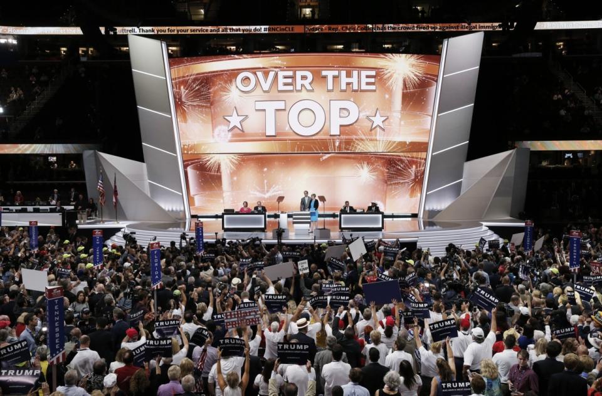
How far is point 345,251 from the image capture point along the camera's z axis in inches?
668

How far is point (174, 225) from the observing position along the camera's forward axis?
1132 inches

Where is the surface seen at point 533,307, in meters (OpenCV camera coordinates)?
(3.80, 1.79, 10.62)

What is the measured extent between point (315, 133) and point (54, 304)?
72.8 ft

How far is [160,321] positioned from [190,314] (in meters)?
0.74

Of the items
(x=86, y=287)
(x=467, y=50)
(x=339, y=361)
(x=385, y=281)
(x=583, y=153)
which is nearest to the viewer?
(x=339, y=361)

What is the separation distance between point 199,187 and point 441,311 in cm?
2252

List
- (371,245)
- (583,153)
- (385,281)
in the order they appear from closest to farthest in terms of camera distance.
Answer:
(385,281) → (371,245) → (583,153)

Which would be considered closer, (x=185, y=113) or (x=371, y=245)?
(x=371, y=245)

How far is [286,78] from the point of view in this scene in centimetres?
2962

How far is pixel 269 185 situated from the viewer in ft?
104

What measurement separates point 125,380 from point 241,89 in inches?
913

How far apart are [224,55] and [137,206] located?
7.95 m

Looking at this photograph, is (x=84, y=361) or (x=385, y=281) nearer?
(x=84, y=361)

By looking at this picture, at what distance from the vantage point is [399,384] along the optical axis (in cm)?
714

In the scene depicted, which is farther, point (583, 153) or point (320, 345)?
point (583, 153)

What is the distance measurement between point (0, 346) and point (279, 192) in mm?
23332

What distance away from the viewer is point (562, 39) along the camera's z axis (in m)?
43.0

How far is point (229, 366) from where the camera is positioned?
8109 mm

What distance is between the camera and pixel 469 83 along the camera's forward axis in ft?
97.4

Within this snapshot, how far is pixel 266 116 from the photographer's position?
97.6ft

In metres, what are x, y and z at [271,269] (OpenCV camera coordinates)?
(-0.58, 1.40, 12.68)

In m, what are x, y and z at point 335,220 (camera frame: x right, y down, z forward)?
(1.62, 1.06, 30.83)
